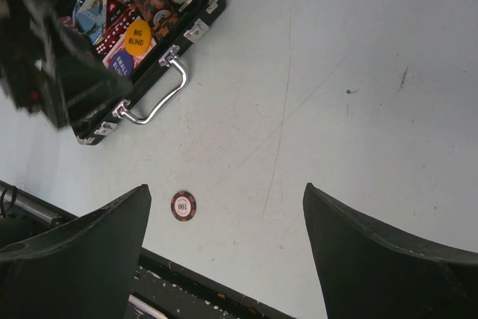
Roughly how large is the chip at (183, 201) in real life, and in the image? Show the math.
Physical size ≈ 4.0 cm
Edge pixels: (183, 191), (183, 221)
Apparent size = 221 - 191 = 30 px
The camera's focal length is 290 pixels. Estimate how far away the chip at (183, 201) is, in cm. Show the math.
Depth = focal length · physical size / apparent size = 290 · 4.0 / 30 = 38.7 cm
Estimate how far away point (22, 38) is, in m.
0.210
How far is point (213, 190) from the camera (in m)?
0.365
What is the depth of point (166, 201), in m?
0.399
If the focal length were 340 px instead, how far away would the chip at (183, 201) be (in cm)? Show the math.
Depth = focal length · physical size / apparent size = 340 · 4.0 / 30 = 45.3 cm
